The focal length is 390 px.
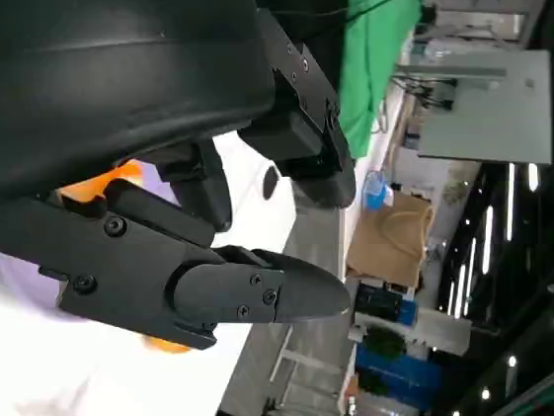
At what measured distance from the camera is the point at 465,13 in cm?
541.5

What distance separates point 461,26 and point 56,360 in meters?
6.39

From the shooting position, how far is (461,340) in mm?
5776

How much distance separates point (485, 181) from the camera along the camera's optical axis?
563.4 centimetres

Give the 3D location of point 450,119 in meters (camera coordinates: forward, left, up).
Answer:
(1.197, -0.538, 0.277)

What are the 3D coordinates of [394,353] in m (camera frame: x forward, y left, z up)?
(6.305, -1.927, -2.394)

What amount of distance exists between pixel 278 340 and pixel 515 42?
5232mm

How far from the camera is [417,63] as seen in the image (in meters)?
1.31

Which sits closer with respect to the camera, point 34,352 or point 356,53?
point 34,352

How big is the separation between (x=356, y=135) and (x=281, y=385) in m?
3.58

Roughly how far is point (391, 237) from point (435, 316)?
5.38 meters

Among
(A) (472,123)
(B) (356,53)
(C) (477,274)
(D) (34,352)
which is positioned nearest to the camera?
(D) (34,352)

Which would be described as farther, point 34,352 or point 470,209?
point 470,209

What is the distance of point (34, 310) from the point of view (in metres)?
0.27

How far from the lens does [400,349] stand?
6.32 m

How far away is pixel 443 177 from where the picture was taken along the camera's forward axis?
19.460ft

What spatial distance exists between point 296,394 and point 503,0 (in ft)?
19.45

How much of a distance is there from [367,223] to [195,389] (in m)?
0.92

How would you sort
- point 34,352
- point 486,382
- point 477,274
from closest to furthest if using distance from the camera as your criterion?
point 34,352 → point 486,382 → point 477,274

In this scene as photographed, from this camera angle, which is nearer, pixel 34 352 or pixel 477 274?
pixel 34 352

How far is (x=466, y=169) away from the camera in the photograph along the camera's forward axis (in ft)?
19.31

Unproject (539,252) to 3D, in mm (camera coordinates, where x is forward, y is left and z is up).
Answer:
(4594, -3163, -537)

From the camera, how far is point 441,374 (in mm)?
5917
